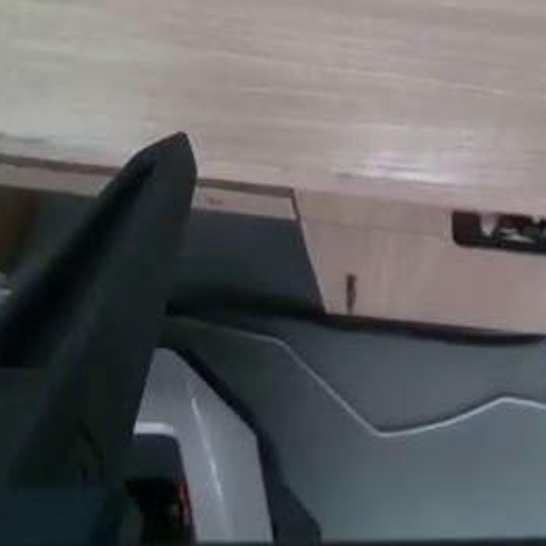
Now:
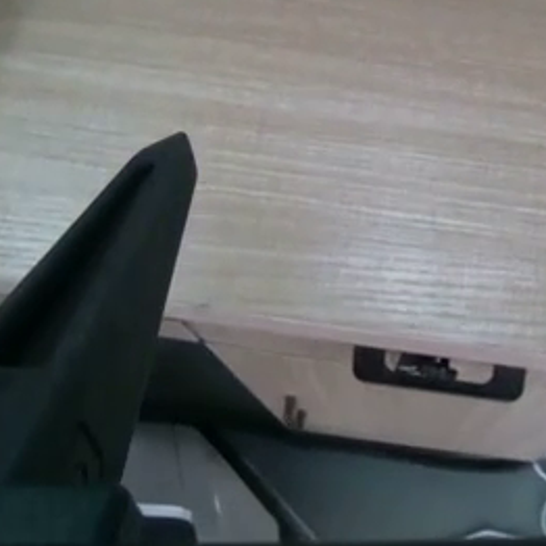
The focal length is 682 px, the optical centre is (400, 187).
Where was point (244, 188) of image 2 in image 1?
[367, 71]
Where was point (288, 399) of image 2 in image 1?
[349, 278]
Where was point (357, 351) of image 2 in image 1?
[455, 216]
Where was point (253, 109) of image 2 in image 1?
out of view
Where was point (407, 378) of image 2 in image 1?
[503, 241]
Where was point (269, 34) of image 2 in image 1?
out of view
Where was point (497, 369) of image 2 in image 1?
out of view
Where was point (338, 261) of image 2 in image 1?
[459, 136]
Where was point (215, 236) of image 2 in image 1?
[347, 115]
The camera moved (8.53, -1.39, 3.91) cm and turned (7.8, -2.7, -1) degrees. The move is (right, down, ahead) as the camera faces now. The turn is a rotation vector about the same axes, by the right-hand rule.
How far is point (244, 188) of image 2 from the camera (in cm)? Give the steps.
Match in image 1: (367, 71)
Lens distortion: small
Corrected for the turn = (367, 71) rotated by (-7.8, 2.7, 1) degrees = (401, 165)
Shift in x = 401 - 244 = 157 px
Pixels from centre = 401 - 400 = 1 px
Depth = (focal length * move right - pixels from centre * move ahead) / shift = (682 * 8.53 - 1 * 3.91) / 157 = (5817.46 - 3.91) / 157 = 5813.55 / 157 = 37.0 cm
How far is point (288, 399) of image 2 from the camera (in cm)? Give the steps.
Match in image 1: (349, 278)
Lens distortion: small
Corrected for the turn = (349, 278) rotated by (-7.8, 2.7, 1) degrees = (378, 374)
Shift in x = 378 - 288 = 90 px
Pixels from centre = 378 - 400 = -22 px
Depth = (focal length * move right - pixels from centre * move ahead) / shift = (682 * 8.53 - (-22) * 3.91) / 90 = (5817.46 - (-86.02)) / 90 = 5903.48 / 90 = 65.6 cm
